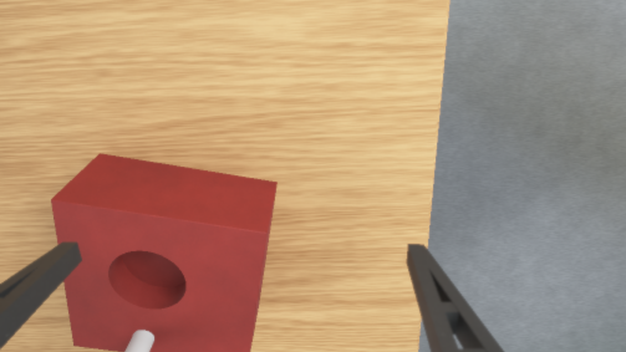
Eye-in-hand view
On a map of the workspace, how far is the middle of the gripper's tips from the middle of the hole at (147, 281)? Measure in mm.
114
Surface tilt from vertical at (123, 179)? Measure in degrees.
0
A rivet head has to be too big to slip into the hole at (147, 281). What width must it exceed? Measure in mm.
41
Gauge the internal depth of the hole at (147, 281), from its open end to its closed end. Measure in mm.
17
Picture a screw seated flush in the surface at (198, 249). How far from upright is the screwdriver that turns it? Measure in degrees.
0
